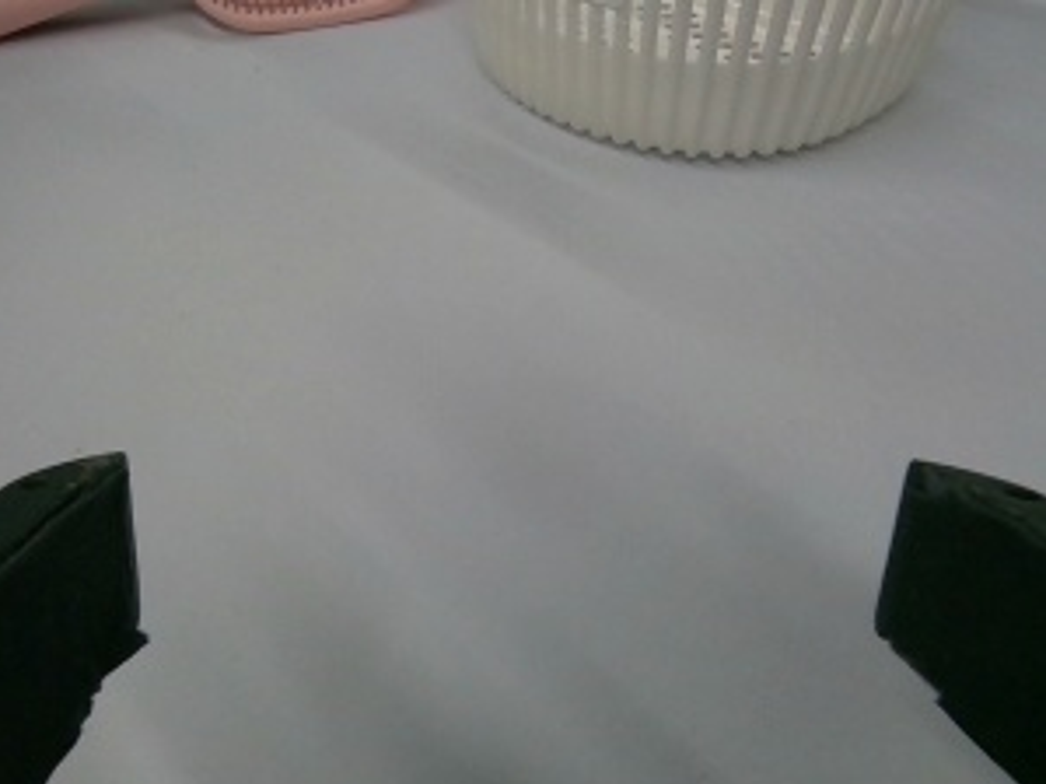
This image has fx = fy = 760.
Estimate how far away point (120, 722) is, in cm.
14.5
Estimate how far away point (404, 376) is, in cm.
19.0
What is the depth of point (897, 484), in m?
0.155
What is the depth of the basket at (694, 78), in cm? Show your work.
True span: about 12.3 cm
Opposite edges: (495, 78), (911, 78)
Span in pixels = 911 - 495 = 416 px
Distance from the camera = focal length * true span / span in pixels = 760 * 12.3 / 416 = 22.5 cm
